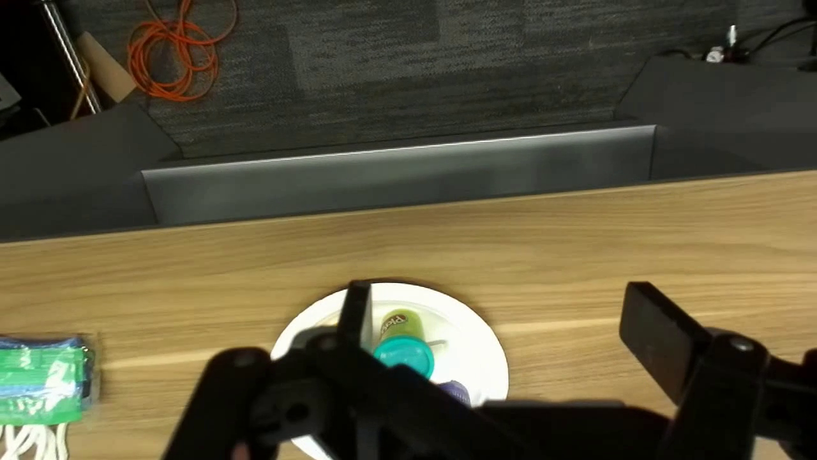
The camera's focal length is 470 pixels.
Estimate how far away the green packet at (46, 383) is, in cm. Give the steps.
Real size ≈ 7.6 cm
Edges: (46, 338), (47, 425)
Size in the image = √((47 - 46)² + (425 - 338)²) = 87 px
Depth = focal length · real size / size in the image = 470 · 7.6 / 87 = 41.1 cm
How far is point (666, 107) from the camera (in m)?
1.180
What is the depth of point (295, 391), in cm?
11.1
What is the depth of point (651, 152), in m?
1.206
